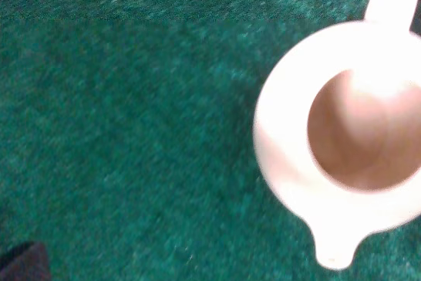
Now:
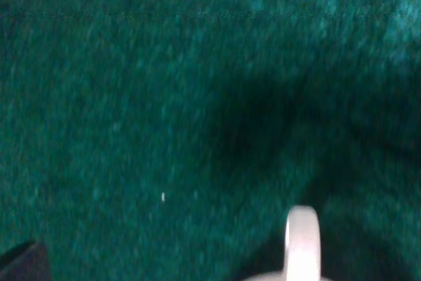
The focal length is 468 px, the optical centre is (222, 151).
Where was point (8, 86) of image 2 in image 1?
out of view
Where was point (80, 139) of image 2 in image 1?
out of view
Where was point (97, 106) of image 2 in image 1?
out of view
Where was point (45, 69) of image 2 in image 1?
out of view
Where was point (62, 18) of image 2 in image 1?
out of view
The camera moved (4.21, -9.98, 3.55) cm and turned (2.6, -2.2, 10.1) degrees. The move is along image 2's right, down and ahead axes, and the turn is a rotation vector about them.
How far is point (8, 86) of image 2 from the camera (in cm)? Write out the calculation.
Same point in image 1: out of view, so can't triangulate
Estimated depth ≈ 21.2 cm
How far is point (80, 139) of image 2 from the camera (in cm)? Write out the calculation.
Same point in image 1: out of view, so can't triangulate
Estimated depth ≈ 20.7 cm
